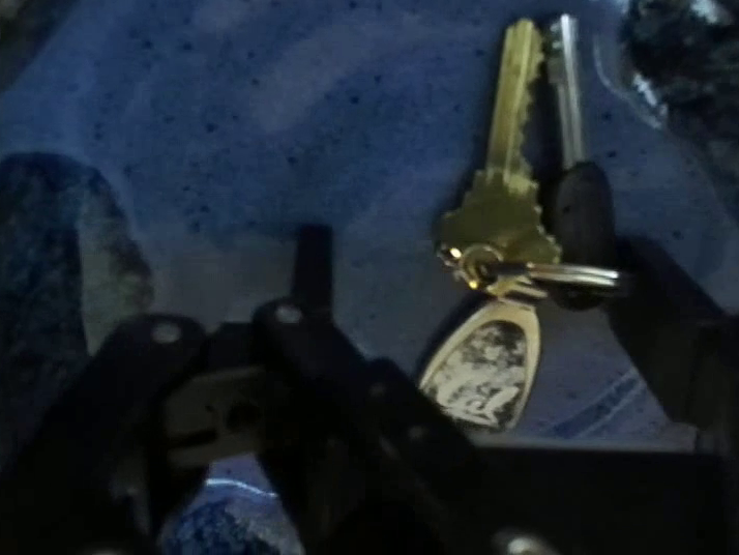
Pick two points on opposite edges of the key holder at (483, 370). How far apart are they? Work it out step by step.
Real size ≈ 2.5 cm
Edge pixels: (437, 341), (534, 381)
Apparent size = √((534 - 437)² + (381 - 341)²) = 105 px
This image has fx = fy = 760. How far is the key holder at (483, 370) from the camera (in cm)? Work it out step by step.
Depth = focal length · real size / apparent size = 760 · 2.5 / 105 = 18.1 cm
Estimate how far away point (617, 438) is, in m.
0.179
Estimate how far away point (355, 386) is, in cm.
9.7
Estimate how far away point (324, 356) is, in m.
0.108
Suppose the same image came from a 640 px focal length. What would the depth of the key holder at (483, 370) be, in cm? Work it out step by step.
Depth = focal length · real size / apparent size = 640 · 2.5 / 105 = 15.2 cm
